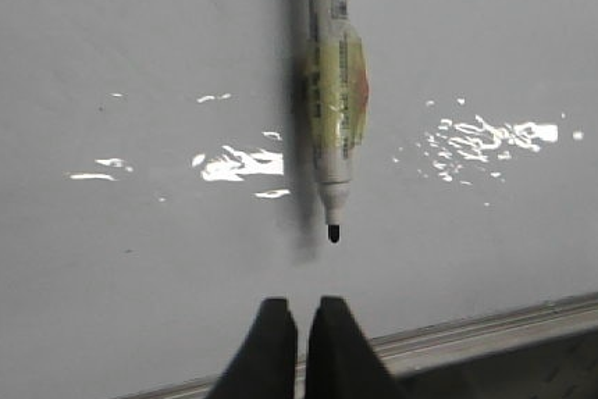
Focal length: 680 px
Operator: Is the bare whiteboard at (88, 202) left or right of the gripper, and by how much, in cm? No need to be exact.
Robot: Left 8 cm.
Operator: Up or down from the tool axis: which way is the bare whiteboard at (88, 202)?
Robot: Down.
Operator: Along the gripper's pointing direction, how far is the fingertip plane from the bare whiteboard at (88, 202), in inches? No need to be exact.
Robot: 6 in.
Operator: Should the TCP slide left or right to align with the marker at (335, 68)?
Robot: Right.
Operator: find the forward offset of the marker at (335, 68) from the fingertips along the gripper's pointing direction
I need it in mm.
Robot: 168 mm.
